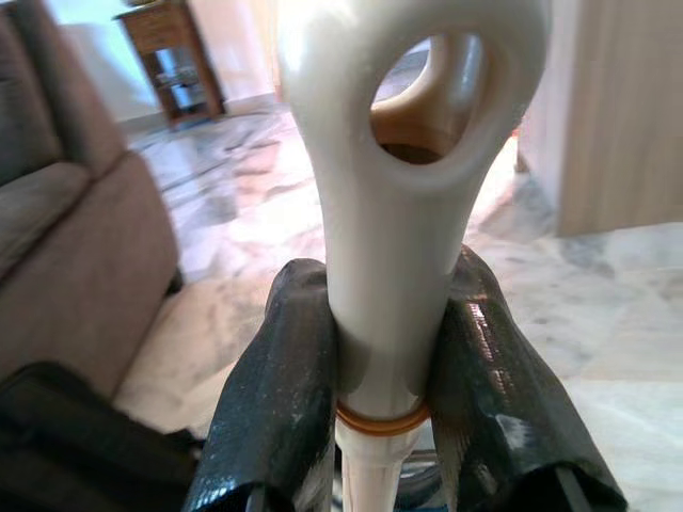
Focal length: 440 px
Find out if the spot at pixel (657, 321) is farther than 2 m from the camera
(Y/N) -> N
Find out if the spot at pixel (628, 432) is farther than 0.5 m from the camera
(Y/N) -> Y
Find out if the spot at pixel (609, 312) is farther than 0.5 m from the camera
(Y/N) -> Y
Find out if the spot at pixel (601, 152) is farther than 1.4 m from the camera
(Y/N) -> N
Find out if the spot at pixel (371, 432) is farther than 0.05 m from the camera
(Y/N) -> Y
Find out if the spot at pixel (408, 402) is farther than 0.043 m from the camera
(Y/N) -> Y
